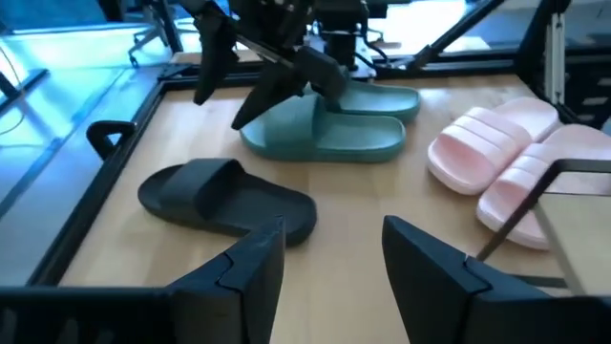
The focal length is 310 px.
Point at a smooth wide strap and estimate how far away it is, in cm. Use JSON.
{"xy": [194, 190], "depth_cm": 36.6}
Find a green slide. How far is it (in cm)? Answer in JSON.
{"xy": [298, 133], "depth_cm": 44.7}
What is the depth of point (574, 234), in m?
0.22
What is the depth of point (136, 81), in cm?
248.9
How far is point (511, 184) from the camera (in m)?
0.36
